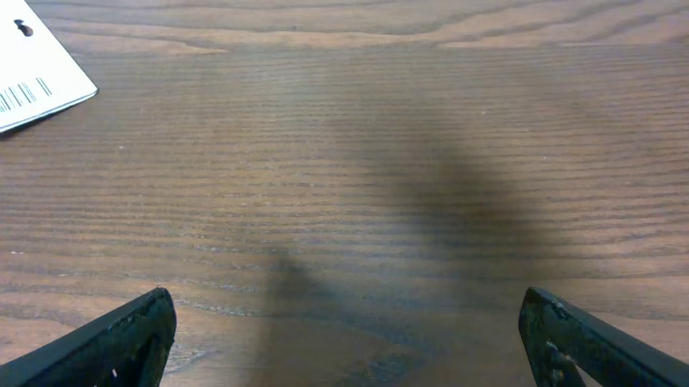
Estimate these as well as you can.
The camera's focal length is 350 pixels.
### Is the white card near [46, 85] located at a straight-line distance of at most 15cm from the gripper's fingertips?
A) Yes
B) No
B

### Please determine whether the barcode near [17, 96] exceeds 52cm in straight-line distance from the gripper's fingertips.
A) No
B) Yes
A

